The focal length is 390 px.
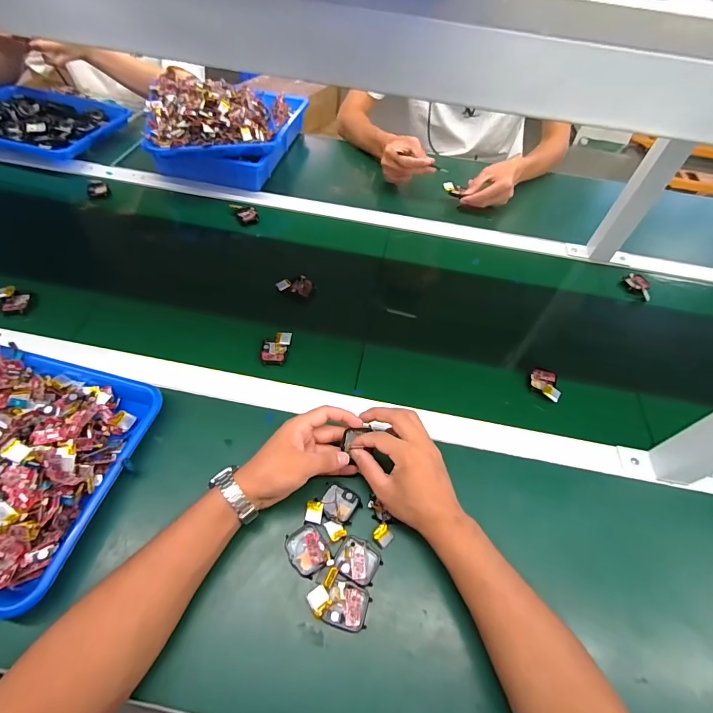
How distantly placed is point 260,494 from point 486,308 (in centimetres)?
103.5

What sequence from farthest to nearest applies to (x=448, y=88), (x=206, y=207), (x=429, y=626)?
(x=206, y=207) > (x=429, y=626) > (x=448, y=88)

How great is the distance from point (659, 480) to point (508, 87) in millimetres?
489

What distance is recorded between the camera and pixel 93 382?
48.9 centimetres

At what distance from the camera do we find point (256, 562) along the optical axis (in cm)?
39.9

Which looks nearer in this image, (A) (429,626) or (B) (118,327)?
(A) (429,626)

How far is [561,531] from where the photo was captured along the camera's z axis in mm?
461

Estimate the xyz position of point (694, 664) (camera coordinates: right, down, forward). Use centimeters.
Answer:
(32.7, 29.8, 37.6)

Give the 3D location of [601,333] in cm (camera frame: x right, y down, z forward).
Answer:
(43.0, -4.0, 68.2)

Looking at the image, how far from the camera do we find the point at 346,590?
38.2 centimetres

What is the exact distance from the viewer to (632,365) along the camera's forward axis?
61.4 cm

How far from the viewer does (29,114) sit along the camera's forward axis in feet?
2.639

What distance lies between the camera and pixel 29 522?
373 mm

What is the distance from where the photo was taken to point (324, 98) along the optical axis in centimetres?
223.0

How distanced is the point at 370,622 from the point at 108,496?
0.300 meters

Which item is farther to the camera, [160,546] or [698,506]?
[698,506]

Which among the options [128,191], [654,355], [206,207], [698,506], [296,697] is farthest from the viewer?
[128,191]

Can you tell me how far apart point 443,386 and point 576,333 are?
12.77 inches

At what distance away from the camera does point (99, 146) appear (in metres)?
0.813

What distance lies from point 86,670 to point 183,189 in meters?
0.766

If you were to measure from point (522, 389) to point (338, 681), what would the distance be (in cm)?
40.8

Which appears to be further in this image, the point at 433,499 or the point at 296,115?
the point at 296,115

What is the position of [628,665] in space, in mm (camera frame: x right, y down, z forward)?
(262, 298, 374)
